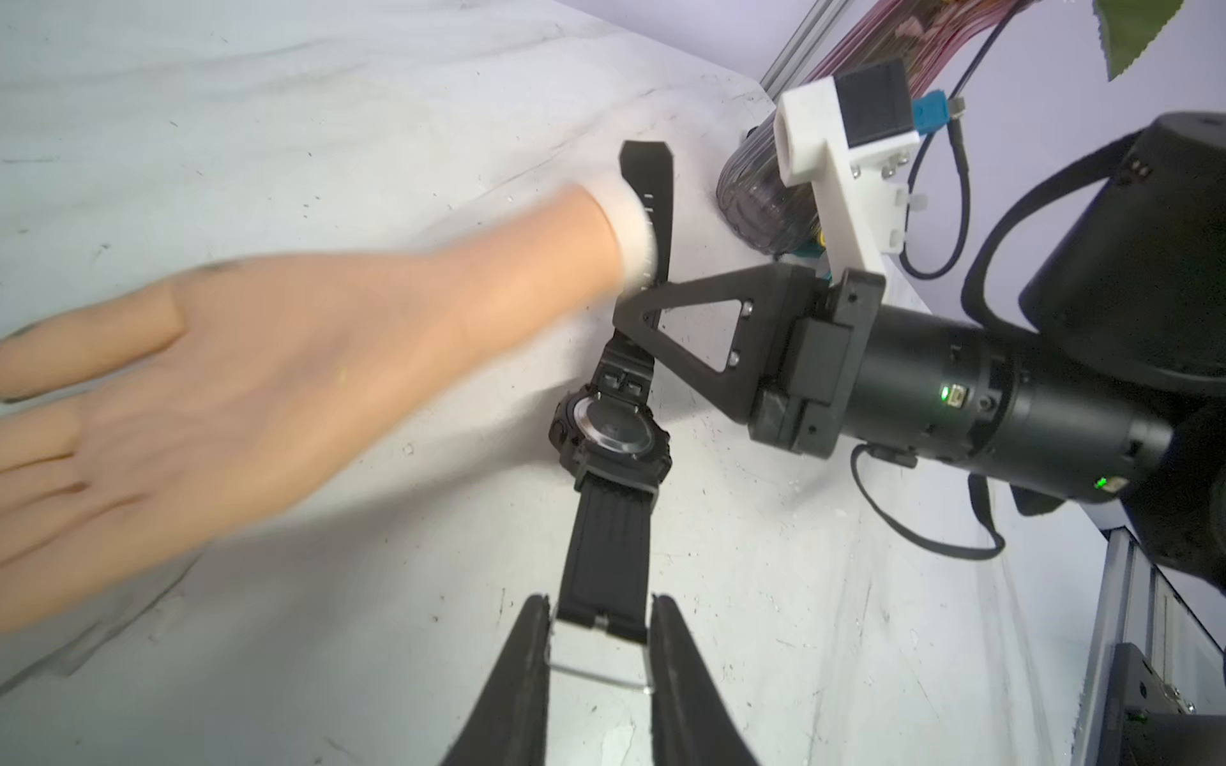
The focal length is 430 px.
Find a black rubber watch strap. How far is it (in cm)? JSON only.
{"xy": [602, 599], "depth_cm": 9.0}
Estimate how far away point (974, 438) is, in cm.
16.4
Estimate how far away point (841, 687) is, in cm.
21.5
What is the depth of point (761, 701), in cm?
19.1
